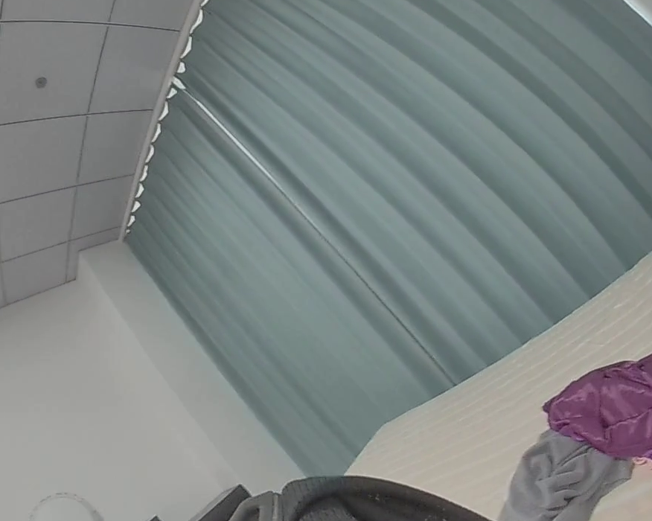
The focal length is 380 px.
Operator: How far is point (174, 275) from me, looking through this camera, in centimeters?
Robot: 303.1
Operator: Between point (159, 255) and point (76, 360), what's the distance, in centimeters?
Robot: 114.8
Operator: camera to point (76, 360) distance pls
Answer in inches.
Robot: 107.5
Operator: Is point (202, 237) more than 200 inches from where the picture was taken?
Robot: nope
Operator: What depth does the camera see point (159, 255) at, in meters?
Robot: 3.077
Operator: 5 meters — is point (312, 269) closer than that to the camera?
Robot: yep
